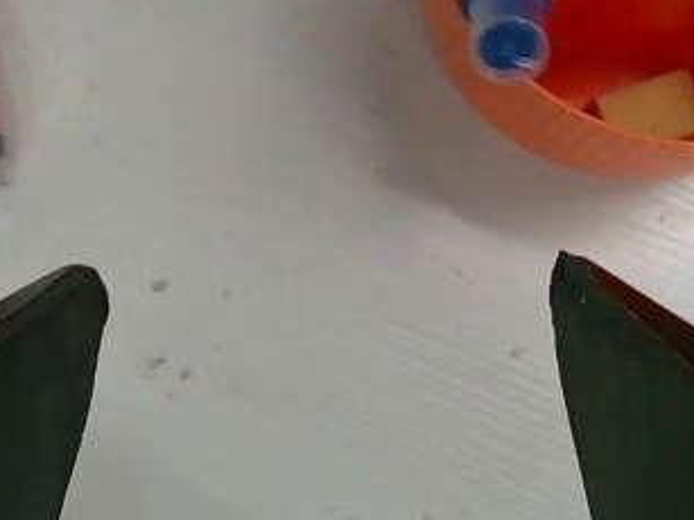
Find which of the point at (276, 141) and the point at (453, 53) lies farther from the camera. The point at (276, 141).
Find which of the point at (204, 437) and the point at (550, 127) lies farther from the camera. The point at (204, 437).
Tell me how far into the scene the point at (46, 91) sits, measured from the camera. Roughly 32.7 centimeters.
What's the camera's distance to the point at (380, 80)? Roughly 32.3 centimeters.
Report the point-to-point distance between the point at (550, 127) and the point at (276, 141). Roughly 11.2 centimeters.
